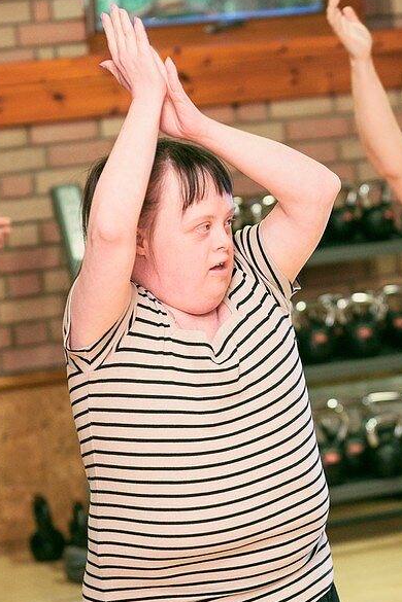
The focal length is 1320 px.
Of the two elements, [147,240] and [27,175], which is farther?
[27,175]

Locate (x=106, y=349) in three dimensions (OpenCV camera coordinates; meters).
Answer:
(-0.12, 0.06, 1.73)

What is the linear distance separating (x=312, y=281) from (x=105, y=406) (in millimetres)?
3827

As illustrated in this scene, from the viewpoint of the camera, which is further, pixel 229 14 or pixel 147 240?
pixel 229 14

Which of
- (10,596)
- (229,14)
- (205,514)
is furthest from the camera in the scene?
(229,14)

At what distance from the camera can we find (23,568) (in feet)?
16.1

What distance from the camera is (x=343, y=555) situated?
185 inches

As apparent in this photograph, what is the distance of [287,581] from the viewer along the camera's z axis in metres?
1.76

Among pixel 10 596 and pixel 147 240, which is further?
pixel 10 596

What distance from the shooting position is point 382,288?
520 cm

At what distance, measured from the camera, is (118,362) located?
1.73 m

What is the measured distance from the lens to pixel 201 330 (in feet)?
5.83

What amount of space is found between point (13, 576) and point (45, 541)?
0.20 m

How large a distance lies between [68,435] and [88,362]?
3593mm

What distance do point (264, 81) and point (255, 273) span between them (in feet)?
11.8

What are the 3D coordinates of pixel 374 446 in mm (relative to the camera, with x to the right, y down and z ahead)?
(635, 531, 4791)

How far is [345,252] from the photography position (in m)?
5.03

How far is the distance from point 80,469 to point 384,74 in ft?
6.75

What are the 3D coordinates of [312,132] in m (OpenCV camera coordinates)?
(0.46, -0.70, 5.48)

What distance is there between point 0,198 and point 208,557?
3678 mm

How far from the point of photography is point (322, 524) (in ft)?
5.98

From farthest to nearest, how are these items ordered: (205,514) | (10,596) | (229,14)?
(229,14)
(10,596)
(205,514)

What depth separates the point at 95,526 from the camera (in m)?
1.79
